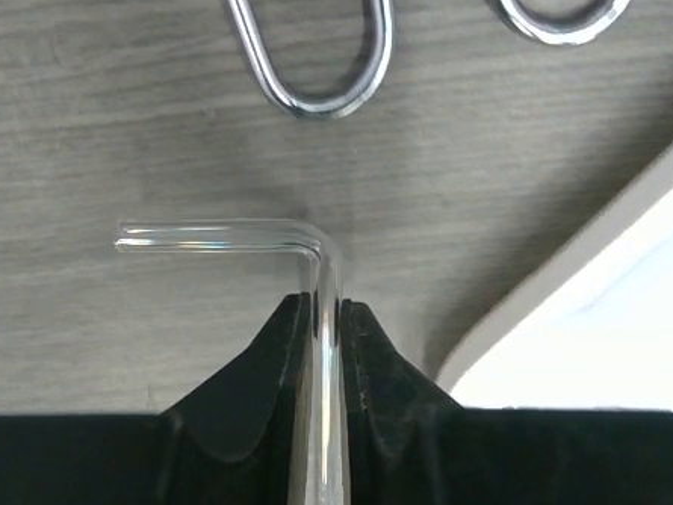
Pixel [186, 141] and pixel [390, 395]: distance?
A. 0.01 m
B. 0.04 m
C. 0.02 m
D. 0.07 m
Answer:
D
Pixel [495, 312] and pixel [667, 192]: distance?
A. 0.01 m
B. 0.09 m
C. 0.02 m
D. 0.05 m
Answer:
D
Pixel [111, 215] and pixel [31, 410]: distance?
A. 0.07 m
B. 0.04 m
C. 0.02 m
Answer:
A
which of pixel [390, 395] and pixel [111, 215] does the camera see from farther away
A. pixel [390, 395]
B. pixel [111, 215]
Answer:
B
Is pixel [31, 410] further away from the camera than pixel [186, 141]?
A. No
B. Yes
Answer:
B
